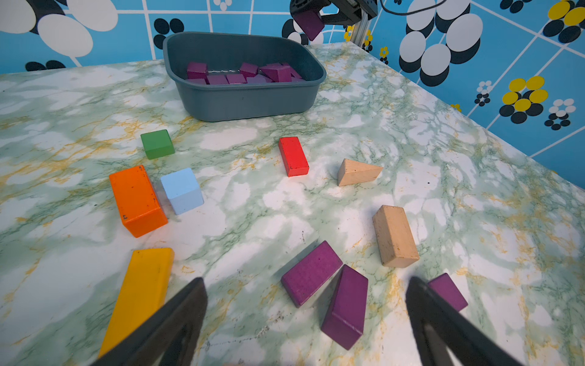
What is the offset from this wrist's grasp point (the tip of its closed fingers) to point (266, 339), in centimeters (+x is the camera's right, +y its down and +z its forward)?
(-3.1, 8.3, 7.9)

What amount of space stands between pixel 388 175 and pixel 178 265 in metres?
0.302

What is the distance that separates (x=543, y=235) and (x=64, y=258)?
60.0 centimetres

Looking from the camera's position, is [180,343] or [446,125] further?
[446,125]

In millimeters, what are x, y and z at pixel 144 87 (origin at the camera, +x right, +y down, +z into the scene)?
(-261, -130, 337)

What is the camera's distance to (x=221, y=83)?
0.332 m

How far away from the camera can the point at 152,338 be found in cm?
6.4

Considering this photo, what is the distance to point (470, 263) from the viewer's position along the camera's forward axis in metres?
0.260

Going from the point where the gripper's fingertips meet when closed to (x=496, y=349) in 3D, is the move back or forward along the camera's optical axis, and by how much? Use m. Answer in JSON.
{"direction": "back", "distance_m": 0.036}

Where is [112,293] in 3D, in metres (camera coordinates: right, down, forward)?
(-0.159, 0.095, 0.171)

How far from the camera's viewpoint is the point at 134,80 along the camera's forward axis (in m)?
0.343

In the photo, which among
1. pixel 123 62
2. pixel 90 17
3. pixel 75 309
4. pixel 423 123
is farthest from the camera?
pixel 423 123

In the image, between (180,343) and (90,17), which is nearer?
(180,343)

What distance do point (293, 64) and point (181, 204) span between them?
34.8 cm

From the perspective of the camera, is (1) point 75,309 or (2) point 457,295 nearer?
(1) point 75,309

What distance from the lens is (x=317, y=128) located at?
1.210 ft

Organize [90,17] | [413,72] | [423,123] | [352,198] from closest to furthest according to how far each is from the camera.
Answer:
[352,198] < [90,17] < [423,123] < [413,72]

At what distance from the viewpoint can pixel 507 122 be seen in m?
0.532

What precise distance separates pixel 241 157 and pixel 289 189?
83 millimetres

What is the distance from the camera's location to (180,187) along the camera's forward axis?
21.0 centimetres

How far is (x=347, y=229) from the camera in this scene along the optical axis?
255mm

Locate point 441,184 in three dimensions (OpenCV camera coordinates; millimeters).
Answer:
(231, 21, 342)

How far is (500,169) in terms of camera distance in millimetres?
409

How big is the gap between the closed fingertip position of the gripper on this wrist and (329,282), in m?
0.134

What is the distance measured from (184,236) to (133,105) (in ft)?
0.743

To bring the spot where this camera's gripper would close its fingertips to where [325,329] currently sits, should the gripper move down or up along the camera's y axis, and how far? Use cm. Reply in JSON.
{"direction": "down", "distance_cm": 8.1}

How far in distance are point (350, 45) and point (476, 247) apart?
638 mm
